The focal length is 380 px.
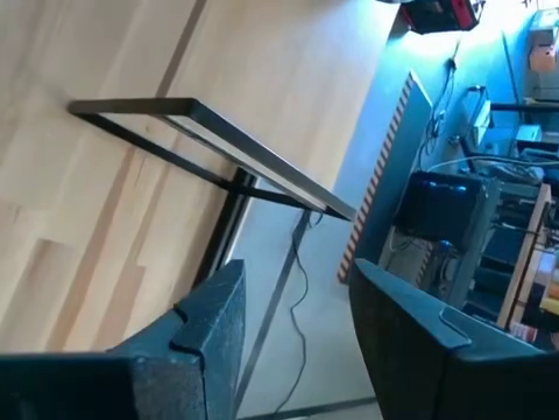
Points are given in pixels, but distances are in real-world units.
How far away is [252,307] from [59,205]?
5.354 ft

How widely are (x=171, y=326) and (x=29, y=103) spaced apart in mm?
308

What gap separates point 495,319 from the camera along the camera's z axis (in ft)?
8.772

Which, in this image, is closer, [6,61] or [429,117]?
[6,61]

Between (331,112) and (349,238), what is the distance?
84.75 inches

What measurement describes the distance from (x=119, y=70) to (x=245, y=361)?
1828 millimetres

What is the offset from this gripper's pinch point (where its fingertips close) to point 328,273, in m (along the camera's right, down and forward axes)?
(0.295, 0.373, 2.236)

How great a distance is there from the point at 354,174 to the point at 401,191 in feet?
2.212

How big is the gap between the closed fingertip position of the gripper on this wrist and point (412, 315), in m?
0.041

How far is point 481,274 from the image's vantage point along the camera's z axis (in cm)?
286.5

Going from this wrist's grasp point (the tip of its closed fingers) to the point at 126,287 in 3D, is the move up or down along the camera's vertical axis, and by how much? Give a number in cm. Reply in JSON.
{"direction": "down", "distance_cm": 6.2}

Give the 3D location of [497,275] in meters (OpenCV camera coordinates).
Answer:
(1.590, 0.480, 2.787)

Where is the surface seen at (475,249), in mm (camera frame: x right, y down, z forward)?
(1308, 261, 2551)

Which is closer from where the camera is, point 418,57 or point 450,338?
point 450,338

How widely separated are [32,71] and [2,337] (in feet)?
0.732

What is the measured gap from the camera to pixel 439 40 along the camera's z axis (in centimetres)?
268.2

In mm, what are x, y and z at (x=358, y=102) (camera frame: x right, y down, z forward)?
(76, -105, 370)

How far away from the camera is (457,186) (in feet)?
8.768

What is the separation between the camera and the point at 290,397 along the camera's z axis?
233.5 centimetres

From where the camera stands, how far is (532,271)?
8.700 ft

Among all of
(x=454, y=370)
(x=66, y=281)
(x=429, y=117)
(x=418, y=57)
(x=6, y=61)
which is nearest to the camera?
(x=454, y=370)

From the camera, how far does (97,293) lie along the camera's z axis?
36.8 cm

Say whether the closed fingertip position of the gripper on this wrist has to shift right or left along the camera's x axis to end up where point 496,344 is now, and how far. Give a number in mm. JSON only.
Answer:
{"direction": "right", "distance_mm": 28}

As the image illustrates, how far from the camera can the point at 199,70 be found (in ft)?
0.765

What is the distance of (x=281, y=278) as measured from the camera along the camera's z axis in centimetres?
201.0

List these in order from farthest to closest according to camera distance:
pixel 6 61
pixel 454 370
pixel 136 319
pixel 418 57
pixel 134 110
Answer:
pixel 418 57 > pixel 136 319 > pixel 6 61 > pixel 134 110 > pixel 454 370

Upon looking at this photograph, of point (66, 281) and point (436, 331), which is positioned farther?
point (66, 281)
